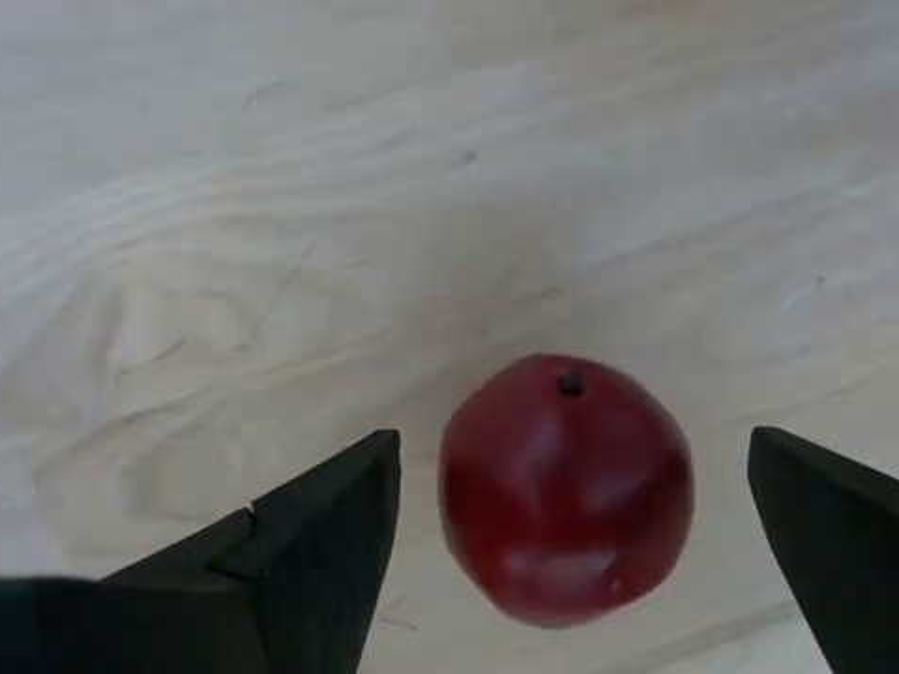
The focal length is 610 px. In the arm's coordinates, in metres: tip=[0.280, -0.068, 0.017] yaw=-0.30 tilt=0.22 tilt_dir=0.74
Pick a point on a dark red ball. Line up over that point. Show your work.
Dark red ball: pixel (564, 489)
Spot straight below the gripper: (571, 448)
Error right in the picture ≈ -0.004 m
Error up in the picture ≈ -0.001 m
Picture right, in the arm's axes = (cos(yaw), sin(yaw)) = (cos(-0.30), sin(-0.30)) = (0.955, -0.296)
Picture up, in the arm's axes = (-sin(yaw), cos(yaw)) = (0.296, 0.955)
Move = error right * picture right + error up * picture up = -0.004 * (0.955, -0.296) + (-0.001) * (0.296, 0.955) = (-0.004, 0.000) m
New position = tip + move = (0.280, -0.068) + (-0.004, 0.000) = (0.276, -0.068) m
Distance to move = sqrt((-0.004)^2 + 0.000^2) = 0.004 m
Lined up before the move (within 0.02 m)? 0.004 < 0.02, so yes
